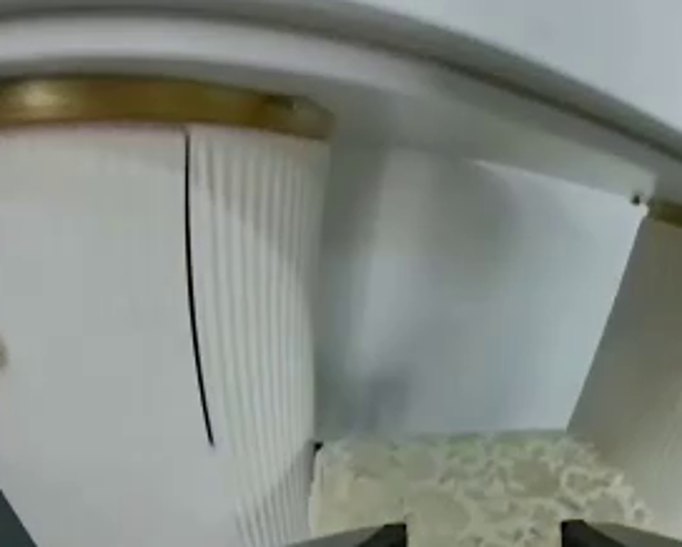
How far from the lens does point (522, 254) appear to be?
0.73m

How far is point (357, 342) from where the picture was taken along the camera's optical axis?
0.78 metres

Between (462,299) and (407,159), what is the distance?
305 mm

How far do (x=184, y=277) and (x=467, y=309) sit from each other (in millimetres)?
627

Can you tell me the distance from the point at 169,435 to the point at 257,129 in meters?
0.23

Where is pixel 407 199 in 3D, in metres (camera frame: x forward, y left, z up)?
(0.700, -0.117, 0.138)

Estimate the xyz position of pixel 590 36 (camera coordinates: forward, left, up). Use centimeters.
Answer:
(61.2, -45.6, 51.5)

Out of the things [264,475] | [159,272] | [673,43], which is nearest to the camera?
[159,272]

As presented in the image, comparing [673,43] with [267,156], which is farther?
[673,43]

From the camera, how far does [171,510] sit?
1.023 feet

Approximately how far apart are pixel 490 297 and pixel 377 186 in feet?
1.08

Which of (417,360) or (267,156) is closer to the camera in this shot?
(267,156)

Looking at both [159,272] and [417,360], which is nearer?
[159,272]

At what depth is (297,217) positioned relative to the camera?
31.8 centimetres

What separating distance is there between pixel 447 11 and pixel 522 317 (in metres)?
0.65

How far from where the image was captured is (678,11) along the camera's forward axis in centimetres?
56.8

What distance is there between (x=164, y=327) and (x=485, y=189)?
0.61 metres

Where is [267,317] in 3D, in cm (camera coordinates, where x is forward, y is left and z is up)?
(32.4, 6.1, -3.5)

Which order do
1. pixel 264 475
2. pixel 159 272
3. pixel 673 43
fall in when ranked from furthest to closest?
pixel 673 43, pixel 264 475, pixel 159 272

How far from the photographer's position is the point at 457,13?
0.62 metres

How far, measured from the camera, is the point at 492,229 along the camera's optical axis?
2.355ft

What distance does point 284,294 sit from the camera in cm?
33.5

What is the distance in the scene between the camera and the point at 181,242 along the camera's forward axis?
0.26 meters
